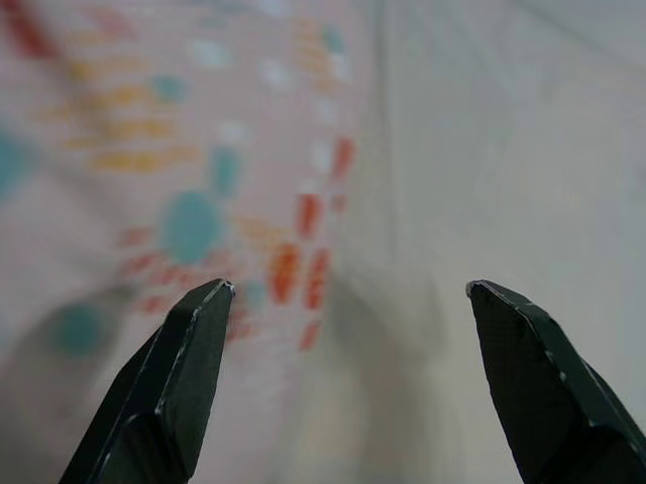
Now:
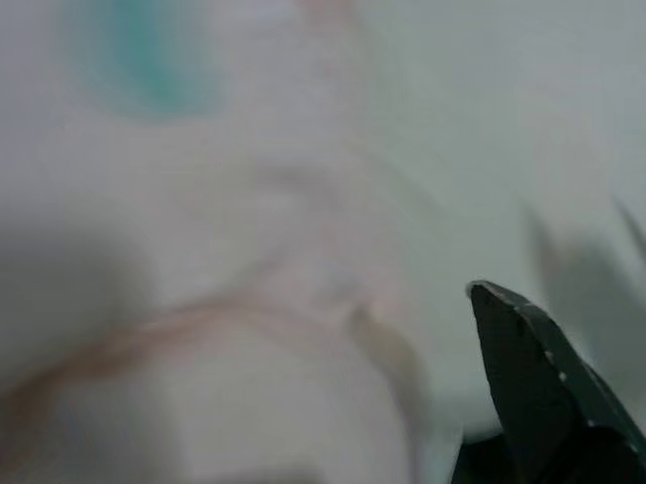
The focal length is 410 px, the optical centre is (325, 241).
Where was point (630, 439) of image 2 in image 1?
on the gripper
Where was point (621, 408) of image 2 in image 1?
on the gripper
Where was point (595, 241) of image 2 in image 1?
hidden
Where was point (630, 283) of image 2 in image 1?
hidden
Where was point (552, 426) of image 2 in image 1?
on the gripper
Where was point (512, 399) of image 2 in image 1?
on the gripper
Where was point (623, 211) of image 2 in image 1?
hidden
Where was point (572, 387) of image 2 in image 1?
on the gripper
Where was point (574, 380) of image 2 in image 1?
on the gripper
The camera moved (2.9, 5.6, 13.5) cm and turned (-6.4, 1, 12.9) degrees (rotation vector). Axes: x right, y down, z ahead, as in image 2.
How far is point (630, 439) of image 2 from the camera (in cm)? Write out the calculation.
Same point in image 1: it moves with the camera, so can't triangulate
Estimated depth: about 6.2 cm
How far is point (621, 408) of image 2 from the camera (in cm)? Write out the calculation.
Same point in image 1: it moves with the camera, so can't triangulate
Estimated depth: about 6.6 cm
